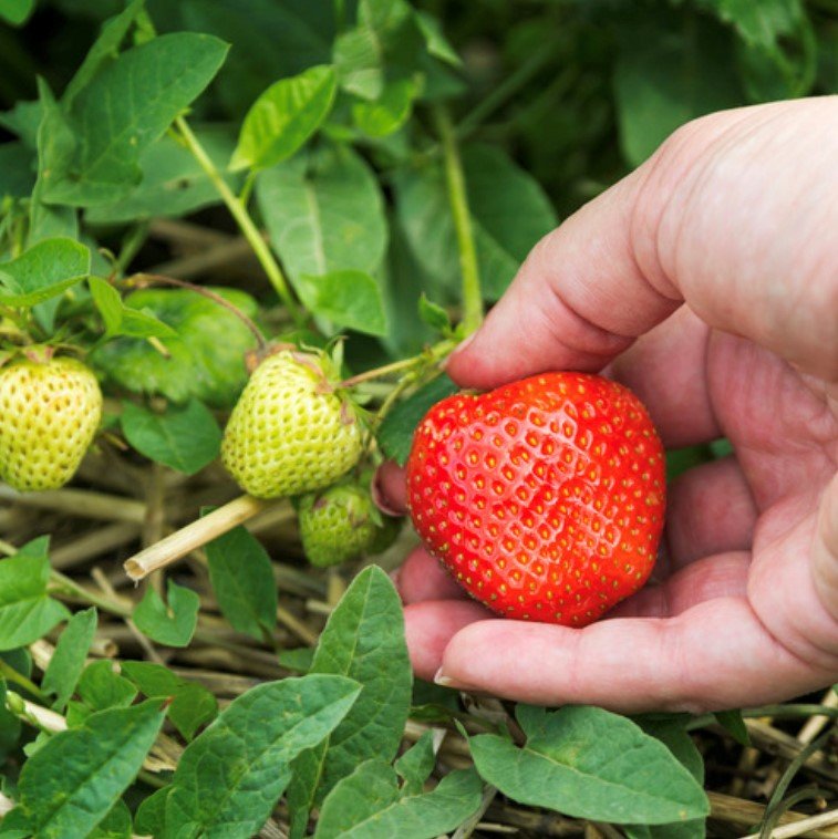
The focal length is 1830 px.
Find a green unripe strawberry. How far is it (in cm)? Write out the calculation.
Location: (290, 428)
Endpoints: (267, 497), (316, 355)
Span in the image = √((316 − 267)² + (497 − 355)²) = 150 px
Physical span ≈ 2.6 cm
Depth = focal length × physical span ÷ span in the image = 1830 × 2.6 ÷ 150 = 31.7 cm
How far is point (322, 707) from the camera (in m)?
0.282
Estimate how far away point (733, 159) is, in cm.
29.6
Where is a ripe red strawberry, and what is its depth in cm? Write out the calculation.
Location: (540, 495)
Endpoints: (414, 444), (658, 541)
Span in the image = √((658 − 414)² + (541 − 444)²) = 263 px
Physical span ≈ 4.5 cm
Depth = focal length × physical span ÷ span in the image = 1830 × 4.5 ÷ 263 = 31.3 cm
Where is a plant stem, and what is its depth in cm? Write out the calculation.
Location: (461, 224)
Endpoints: (441, 106), (476, 328)
Span in the image = √((476 − 441)² + (328 − 106)²) = 225 px
Physical span ≈ 4.8 cm
Depth = focal length × physical span ÷ span in the image = 1830 × 4.8 ÷ 225 = 39.0 cm
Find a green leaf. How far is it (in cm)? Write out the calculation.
Location: (589, 767)
Endpoints: (469, 741), (704, 796)
Span in the image = √((704 − 469)² + (796 − 741)²) = 241 px
Physical span ≈ 3.7 cm
Depth = focal length × physical span ÷ span in the image = 1830 × 3.7 ÷ 241 = 28.1 cm
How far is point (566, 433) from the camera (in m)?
0.314
